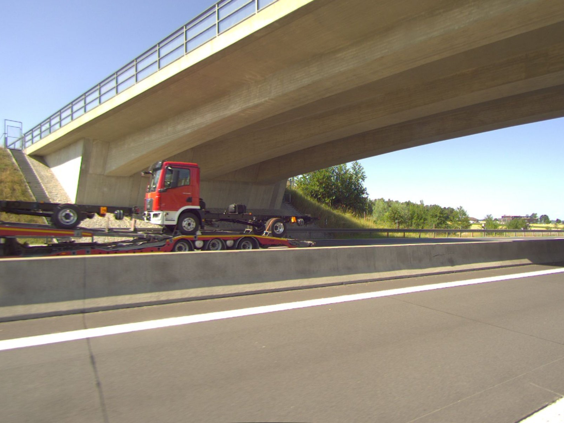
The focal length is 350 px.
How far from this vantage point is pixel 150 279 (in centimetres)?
565

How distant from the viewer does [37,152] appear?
11724mm

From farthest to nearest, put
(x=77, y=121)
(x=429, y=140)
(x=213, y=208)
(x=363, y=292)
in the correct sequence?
(x=429, y=140) → (x=77, y=121) → (x=213, y=208) → (x=363, y=292)

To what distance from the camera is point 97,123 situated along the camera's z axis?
788 inches

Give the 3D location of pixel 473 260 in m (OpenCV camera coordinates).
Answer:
(5.76, 1.42, 10.60)

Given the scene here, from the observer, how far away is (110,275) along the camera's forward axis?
17.5 ft

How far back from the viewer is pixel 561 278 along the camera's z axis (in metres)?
8.85

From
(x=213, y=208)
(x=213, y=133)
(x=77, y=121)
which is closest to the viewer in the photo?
(x=213, y=208)

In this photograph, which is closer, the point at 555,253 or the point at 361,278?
the point at 361,278

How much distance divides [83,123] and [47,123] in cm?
574

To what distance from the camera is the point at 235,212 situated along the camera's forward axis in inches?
542

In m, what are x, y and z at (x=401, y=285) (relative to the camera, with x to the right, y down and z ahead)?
(2.51, 1.50, 7.39)

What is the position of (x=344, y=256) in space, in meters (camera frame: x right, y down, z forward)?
(1.43, 0.99, 7.94)

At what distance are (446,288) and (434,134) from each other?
15.5 meters

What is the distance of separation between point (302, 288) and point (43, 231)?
27.0 ft

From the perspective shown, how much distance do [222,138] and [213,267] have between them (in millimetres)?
18366

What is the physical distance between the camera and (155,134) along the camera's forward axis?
18803mm

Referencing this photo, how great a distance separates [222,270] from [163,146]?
14.7 m

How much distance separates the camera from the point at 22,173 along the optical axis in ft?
32.5

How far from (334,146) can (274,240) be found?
11.8m

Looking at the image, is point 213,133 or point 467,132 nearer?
point 213,133

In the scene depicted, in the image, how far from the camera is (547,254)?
13.0 m

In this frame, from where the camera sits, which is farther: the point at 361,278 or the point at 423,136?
the point at 423,136
